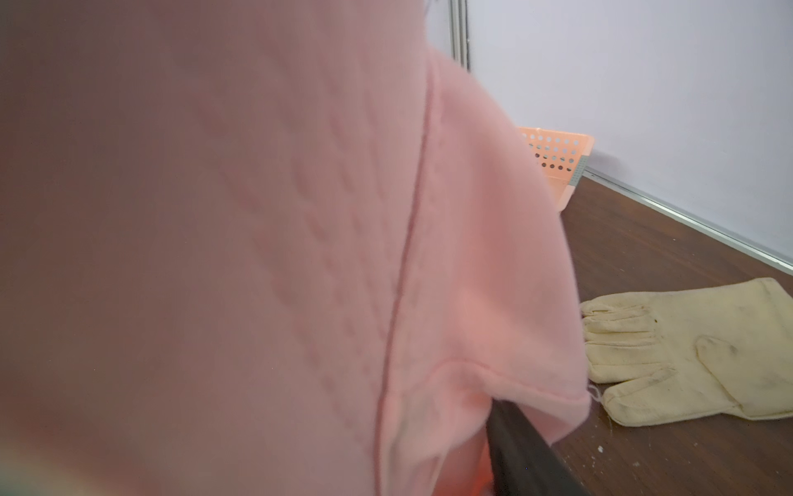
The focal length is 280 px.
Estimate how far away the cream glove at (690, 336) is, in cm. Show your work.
Real span ≈ 14.1 cm
Opposite edges: (685, 291), (699, 417)
Span in the image = √((699 − 685)² + (417 − 291)²) = 127 px
Distance from the camera = focal length × real span / span in the image = 280 × 14.1 / 127 = 31.1 cm
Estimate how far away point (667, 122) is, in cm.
39.8
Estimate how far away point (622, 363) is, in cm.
29.6
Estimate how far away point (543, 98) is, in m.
0.55
